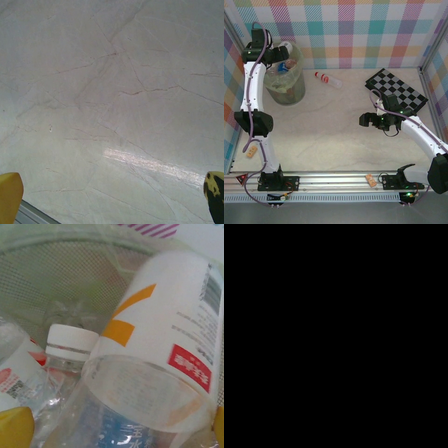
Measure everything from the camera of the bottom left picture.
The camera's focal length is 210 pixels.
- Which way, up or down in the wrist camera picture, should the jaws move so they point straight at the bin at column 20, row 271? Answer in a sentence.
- Head up to aim at the bin at column 20, row 271.
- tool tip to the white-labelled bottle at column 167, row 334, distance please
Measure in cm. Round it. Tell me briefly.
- Looks like 4 cm.
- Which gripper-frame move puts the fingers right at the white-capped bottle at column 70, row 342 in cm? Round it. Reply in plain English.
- 3 cm left, 2 cm up and 4 cm forward in the gripper frame.
